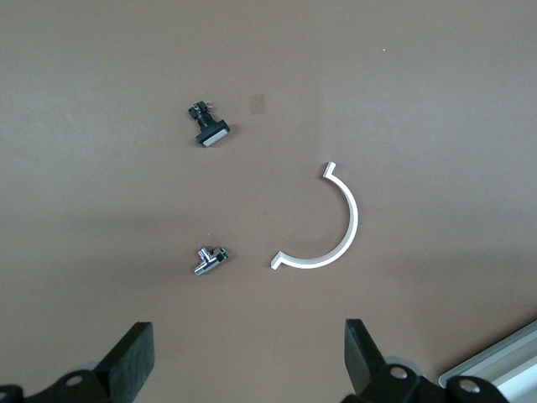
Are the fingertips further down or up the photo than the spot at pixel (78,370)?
Up.
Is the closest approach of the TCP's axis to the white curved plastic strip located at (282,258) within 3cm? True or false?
False.
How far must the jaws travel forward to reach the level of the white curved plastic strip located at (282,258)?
About 35.5cm.
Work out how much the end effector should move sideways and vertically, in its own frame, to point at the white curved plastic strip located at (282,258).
Right: 2.8cm; down: 5.4cm.
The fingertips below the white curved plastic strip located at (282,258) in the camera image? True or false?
True.
